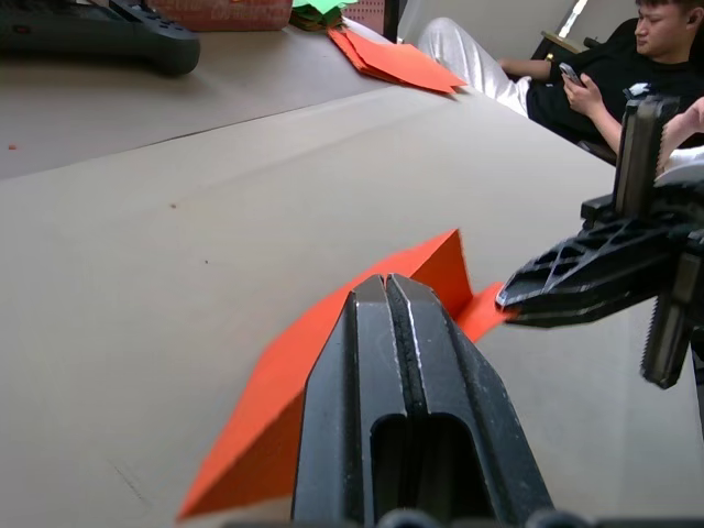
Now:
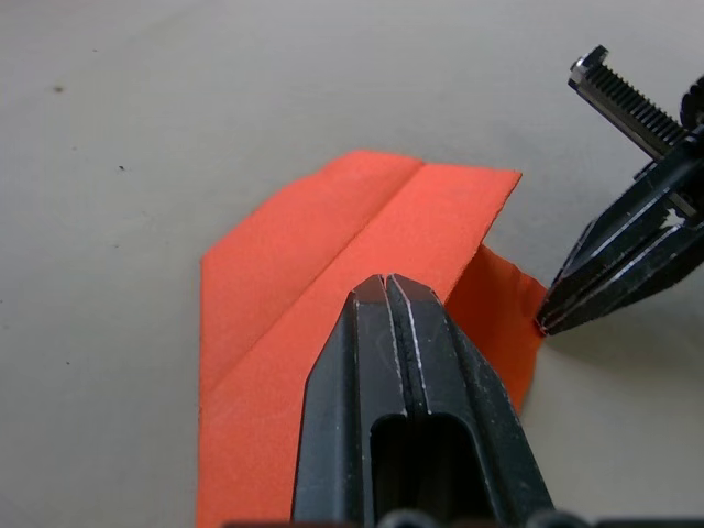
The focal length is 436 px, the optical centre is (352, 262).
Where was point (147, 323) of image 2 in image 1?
[217, 361]
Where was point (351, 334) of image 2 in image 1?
on the gripper
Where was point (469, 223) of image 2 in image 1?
hidden
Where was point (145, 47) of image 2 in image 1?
[236, 189]
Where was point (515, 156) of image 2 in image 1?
hidden
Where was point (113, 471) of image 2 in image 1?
[186, 445]
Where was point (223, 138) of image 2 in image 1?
[279, 255]
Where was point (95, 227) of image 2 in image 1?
[191, 296]
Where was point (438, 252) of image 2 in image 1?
hidden
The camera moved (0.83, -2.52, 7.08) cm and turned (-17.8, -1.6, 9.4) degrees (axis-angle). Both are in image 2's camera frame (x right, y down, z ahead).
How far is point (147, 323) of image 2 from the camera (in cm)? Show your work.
Same point in image 1: (217, 361)
Lens distortion: small
With the camera's turn undone = (217, 361) rotated by (17.8, 1.6, -9.4) degrees = (240, 243)
Parallax in x = 240 - 147 = 93 px
Pixels from centre = 240 - 352 = -112 px
Depth = (focal length * move right - pixels from centre * move ahead) / parallax = (436 * 0.83 - (-112) * 7.08) / 93 = (361.88 - (-792.96)) / 93 = 1154.84 / 93 = 12.4 cm
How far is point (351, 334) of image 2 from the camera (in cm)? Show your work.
Same point in image 1: it moves with the camera, so can't triangulate
Estimated depth: about 7.1 cm
